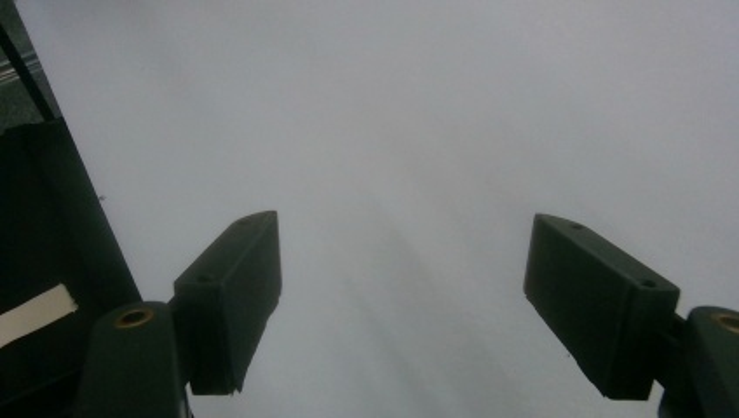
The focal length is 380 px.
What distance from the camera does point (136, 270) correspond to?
19.5cm

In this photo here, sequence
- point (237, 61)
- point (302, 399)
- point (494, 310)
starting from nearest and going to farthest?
point (302, 399), point (494, 310), point (237, 61)

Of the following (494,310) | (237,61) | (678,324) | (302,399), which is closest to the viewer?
(678,324)

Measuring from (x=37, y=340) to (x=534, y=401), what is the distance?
0.291m

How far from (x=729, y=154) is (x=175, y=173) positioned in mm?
340

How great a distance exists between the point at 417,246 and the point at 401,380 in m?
0.067

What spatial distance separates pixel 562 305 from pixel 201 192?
0.193 m

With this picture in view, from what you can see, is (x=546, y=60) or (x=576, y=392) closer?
(x=576, y=392)

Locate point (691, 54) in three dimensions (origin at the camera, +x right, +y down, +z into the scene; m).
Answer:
(0.233, -0.112, 0.273)

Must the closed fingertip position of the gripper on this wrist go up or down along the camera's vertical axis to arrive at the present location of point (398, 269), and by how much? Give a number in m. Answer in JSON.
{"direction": "down", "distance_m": 0.025}

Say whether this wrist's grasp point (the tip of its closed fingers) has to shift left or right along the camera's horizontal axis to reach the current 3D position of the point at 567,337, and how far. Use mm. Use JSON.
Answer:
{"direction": "right", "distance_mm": 36}

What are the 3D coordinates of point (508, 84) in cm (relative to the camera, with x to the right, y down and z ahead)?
(9.4, -8.5, 25.6)

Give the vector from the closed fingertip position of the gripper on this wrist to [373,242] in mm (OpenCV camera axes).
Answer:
(-6, 12, 93)

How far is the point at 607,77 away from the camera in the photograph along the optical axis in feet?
0.859

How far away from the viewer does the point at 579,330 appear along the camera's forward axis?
8.1 centimetres

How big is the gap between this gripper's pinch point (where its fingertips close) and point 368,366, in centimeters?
9.5

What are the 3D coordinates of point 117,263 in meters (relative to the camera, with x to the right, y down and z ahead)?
(-0.132, 0.029, 0.198)

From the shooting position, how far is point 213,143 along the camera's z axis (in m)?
0.230

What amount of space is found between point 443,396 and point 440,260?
0.065 metres

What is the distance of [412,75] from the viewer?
0.844ft

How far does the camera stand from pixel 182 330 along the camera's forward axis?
0.068 meters

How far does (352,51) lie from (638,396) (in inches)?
9.87

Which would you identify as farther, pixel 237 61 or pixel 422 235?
pixel 237 61

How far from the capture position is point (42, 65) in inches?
10.04

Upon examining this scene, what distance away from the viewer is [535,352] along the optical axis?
0.600 feet

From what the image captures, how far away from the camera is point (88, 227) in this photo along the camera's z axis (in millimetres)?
245

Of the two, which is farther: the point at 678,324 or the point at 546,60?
the point at 546,60
